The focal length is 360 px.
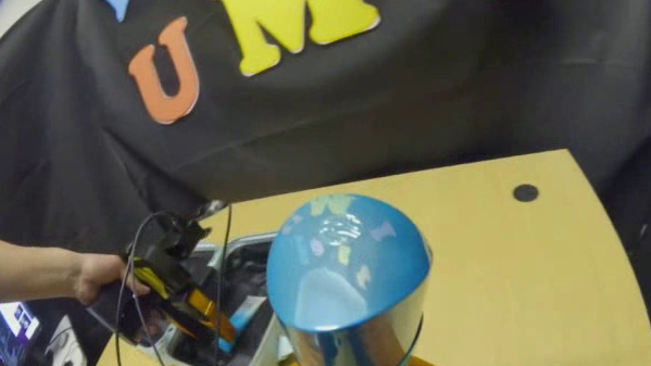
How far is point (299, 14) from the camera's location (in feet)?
2.362

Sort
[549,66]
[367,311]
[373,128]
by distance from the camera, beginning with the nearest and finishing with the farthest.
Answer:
1. [367,311]
2. [549,66]
3. [373,128]

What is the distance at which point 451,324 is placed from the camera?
434mm

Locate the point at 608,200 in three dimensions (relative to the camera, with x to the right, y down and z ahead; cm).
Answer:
(77.3, 2.2, 76.0)

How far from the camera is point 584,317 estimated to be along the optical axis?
34.4 cm

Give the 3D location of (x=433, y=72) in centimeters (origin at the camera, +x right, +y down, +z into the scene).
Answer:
(22.5, -28.0, 71.9)

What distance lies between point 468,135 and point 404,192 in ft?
0.737

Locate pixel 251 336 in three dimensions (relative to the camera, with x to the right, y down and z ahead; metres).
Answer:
(-0.131, 0.289, 0.546)

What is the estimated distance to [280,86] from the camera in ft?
2.729

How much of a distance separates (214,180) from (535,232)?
34.80 inches

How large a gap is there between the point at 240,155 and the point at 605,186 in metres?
1.012

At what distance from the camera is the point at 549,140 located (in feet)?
2.393

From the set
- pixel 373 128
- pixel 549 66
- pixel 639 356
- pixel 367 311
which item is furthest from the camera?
pixel 373 128

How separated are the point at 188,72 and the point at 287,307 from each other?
3.181 feet

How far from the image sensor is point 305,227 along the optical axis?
0.258ft

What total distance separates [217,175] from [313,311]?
103.3 cm

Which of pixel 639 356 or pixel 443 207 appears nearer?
pixel 639 356

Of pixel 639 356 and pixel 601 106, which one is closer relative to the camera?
pixel 639 356

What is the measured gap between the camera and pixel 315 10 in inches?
27.69

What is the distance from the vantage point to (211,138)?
977 mm

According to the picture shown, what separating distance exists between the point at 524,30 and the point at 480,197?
1.381 feet

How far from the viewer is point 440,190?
0.716 meters

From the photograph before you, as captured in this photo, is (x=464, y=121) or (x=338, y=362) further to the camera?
(x=464, y=121)
